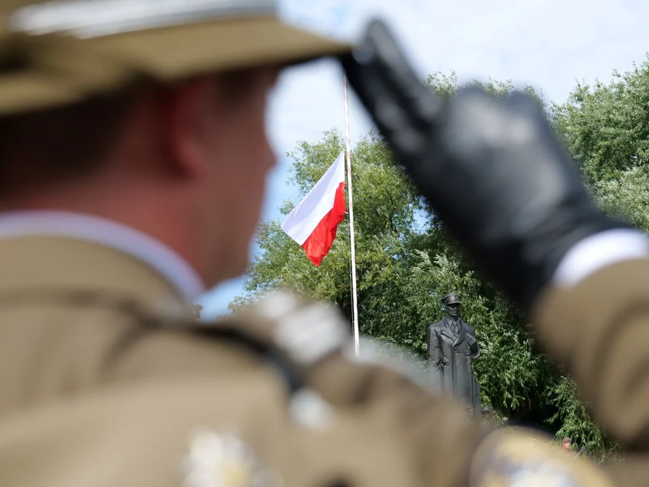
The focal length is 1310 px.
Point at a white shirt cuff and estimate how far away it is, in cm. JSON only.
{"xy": [601, 254], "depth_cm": 89.7}
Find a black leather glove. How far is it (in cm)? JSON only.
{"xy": [479, 167], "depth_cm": 91.1}
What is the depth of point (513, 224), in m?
0.91
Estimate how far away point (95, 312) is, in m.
0.87
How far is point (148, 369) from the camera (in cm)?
86.2
